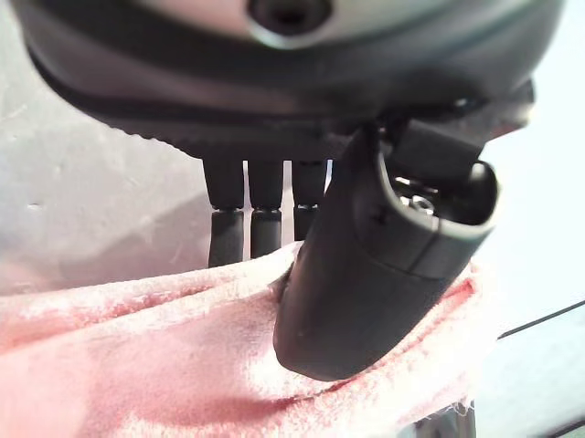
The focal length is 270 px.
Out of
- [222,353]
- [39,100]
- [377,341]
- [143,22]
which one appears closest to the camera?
[143,22]

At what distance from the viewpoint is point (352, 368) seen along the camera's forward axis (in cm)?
7.7

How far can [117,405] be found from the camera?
0.387 ft

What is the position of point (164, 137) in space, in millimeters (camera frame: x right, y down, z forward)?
(-32, -22, 68)

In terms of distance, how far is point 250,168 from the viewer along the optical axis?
0.439 feet

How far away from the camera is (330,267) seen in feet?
0.21

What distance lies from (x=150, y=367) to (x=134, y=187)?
12.1cm

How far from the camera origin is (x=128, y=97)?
0.05m

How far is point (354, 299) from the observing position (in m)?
0.06

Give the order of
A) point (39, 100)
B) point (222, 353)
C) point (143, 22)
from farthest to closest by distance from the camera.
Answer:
point (39, 100) > point (222, 353) > point (143, 22)

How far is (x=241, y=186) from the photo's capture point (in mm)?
136

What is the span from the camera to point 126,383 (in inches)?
4.60

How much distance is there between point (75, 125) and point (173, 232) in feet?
0.28

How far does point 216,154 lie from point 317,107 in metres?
0.04

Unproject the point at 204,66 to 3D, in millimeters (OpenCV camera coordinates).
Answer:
(-15, -27, 46)

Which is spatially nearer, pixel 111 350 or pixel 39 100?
pixel 111 350

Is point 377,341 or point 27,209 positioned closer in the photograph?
point 377,341

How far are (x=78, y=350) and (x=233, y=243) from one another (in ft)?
0.26

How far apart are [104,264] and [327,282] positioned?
0.607 ft

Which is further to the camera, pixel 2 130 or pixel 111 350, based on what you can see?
pixel 2 130

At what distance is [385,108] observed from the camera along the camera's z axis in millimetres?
50

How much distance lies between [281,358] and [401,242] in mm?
59

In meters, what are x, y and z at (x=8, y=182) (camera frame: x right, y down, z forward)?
(-0.180, -0.029, 0.172)
